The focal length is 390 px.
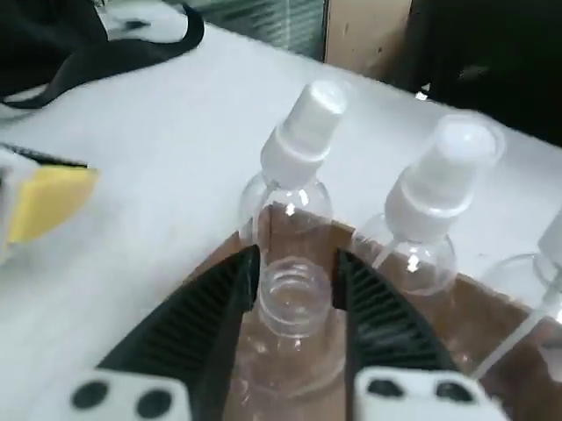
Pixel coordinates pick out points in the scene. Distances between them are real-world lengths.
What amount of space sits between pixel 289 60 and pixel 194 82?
0.126 meters

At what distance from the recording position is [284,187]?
0.152 m

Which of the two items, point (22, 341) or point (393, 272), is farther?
point (22, 341)

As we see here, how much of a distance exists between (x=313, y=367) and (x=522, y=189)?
0.228 metres

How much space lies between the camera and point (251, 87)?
444 mm

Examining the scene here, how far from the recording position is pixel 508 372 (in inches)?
6.34

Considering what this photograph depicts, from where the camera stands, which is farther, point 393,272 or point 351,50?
point 351,50

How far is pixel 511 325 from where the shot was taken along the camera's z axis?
0.469ft

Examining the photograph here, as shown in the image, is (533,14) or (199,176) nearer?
(199,176)

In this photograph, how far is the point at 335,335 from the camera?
0.693ft

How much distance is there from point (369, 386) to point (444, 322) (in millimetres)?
106

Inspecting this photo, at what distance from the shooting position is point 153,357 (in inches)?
3.40

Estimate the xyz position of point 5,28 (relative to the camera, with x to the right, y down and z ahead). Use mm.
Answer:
(-284, -183, 392)

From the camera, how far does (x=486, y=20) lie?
18.41 inches

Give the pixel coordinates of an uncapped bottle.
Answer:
[294,303]

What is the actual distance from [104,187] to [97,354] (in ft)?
0.477

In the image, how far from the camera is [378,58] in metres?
1.266

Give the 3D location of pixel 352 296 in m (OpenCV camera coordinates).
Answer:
(0.018, 0.024, 0.112)
